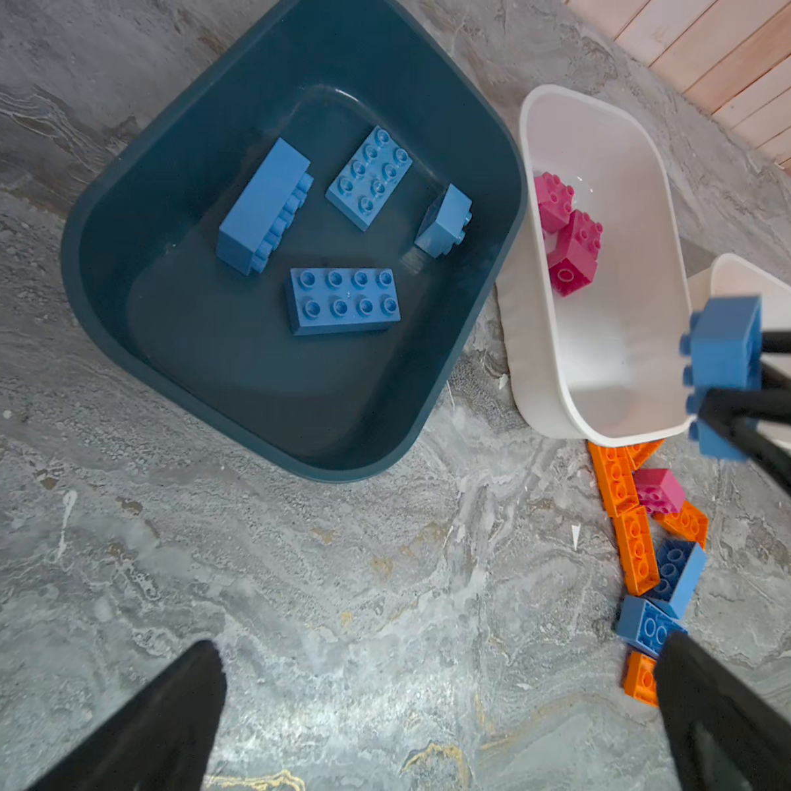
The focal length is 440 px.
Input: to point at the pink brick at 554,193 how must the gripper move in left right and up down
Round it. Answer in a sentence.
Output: I'd say 0.10 metres to the right and 0.07 metres up.
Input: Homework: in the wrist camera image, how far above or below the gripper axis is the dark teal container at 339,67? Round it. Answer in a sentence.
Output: It's 0.14 metres up.
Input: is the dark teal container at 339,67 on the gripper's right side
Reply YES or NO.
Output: NO
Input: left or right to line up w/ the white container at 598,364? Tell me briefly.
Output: Right, as far as I can tell.
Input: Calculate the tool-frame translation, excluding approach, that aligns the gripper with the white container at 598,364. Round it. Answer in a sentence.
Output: The sideways and vertical offset from the gripper's axis to the white container at 598,364 is 0.15 metres to the right and 0.06 metres down.
